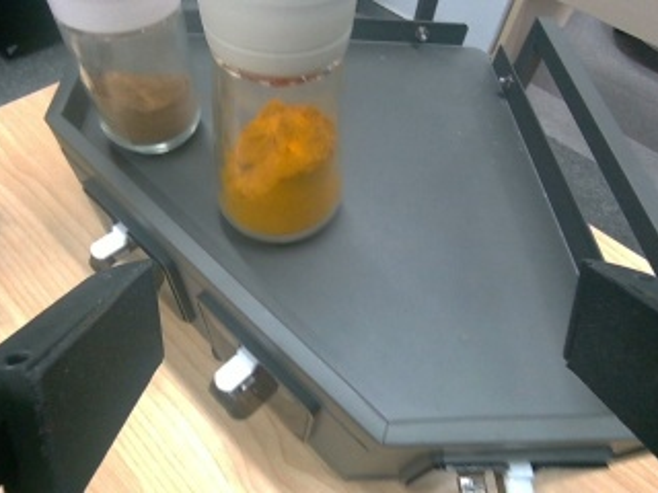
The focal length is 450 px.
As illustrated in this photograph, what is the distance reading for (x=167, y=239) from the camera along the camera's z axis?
8.06 inches

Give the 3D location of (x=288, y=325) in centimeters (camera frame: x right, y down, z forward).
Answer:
(-1.8, 3.6, 20.3)

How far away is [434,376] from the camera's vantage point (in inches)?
7.68

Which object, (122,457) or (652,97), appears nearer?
(122,457)

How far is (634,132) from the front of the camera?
58.89 inches

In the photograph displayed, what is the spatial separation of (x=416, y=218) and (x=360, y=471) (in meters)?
0.135

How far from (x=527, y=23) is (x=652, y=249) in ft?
5.788

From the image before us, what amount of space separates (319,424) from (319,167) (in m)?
0.122

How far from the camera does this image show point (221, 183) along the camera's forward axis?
20.9 cm

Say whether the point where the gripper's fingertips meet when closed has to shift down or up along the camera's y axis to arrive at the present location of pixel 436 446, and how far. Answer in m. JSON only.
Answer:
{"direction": "down", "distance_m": 0.069}

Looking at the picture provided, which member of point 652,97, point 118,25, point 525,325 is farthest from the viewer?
point 652,97

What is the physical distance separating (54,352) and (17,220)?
374mm

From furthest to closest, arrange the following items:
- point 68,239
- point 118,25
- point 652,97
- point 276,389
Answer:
1. point 652,97
2. point 68,239
3. point 276,389
4. point 118,25

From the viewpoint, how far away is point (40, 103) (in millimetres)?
445

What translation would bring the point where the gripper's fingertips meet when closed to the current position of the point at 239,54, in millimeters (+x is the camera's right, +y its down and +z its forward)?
(-37, -70, 34)

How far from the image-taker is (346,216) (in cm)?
24.0

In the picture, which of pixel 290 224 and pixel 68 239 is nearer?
pixel 290 224

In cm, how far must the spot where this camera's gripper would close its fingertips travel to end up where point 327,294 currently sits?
10.3

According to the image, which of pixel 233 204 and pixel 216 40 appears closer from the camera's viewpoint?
pixel 216 40

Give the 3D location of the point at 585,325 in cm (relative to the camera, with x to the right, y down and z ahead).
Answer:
(5.1, 1.6, 8.9)

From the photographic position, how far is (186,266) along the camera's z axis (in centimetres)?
21.1

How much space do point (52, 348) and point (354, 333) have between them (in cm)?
15.3

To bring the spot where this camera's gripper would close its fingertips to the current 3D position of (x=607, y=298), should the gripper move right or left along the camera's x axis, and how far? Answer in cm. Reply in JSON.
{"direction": "right", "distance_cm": 4.4}

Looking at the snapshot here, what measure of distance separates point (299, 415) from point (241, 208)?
0.350 feet

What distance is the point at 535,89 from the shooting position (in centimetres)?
164.6

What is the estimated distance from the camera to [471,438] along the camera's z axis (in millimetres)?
165

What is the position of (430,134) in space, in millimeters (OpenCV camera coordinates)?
(64, -71, 283)
